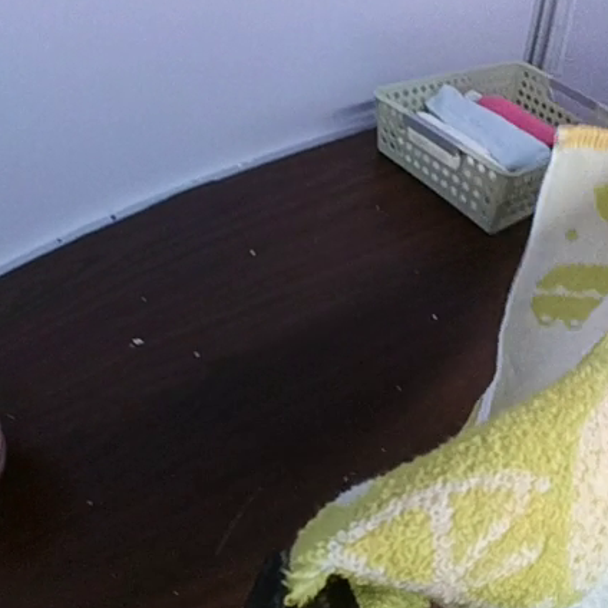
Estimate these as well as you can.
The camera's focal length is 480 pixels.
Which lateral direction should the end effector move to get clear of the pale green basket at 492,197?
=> left
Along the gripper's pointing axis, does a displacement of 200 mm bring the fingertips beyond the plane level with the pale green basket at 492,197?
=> no
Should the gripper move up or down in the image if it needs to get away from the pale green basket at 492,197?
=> down
